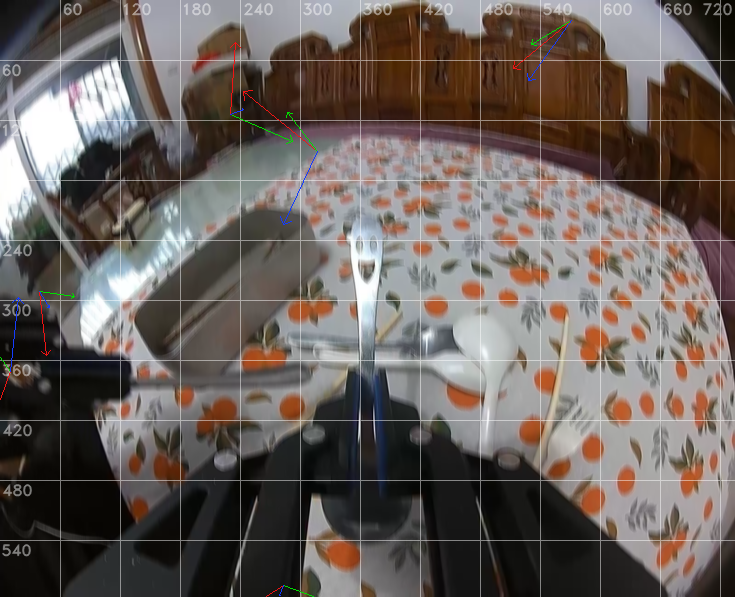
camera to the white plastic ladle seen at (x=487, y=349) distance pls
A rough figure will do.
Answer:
0.19 m.
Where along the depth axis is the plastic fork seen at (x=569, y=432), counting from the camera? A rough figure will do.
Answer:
0.15 m.
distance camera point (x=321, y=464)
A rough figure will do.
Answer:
0.07 m.
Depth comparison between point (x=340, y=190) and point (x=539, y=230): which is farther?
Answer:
Point (x=340, y=190).
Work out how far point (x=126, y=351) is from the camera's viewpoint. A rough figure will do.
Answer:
0.28 m.
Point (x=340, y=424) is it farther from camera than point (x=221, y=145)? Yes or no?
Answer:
No.
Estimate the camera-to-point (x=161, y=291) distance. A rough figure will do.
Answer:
0.26 m.
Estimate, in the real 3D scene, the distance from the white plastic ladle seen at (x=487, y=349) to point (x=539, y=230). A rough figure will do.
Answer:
0.21 m.
